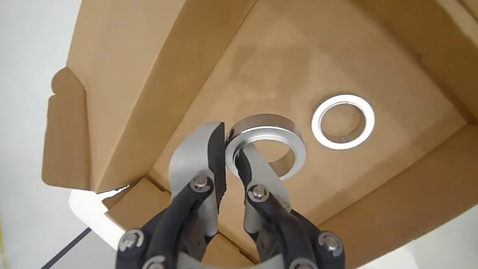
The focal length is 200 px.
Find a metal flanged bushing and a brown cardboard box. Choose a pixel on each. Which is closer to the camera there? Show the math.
Metal flanged bushing: at (361, 133), depth ≈ 16.7 cm
Brown cardboard box: at (177, 39), depth ≈ 14.0 cm
Depths: 14.0 < 16.7
Closer: brown cardboard box
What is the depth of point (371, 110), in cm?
15.7
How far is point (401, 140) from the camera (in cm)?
16.8
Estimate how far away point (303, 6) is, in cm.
15.4
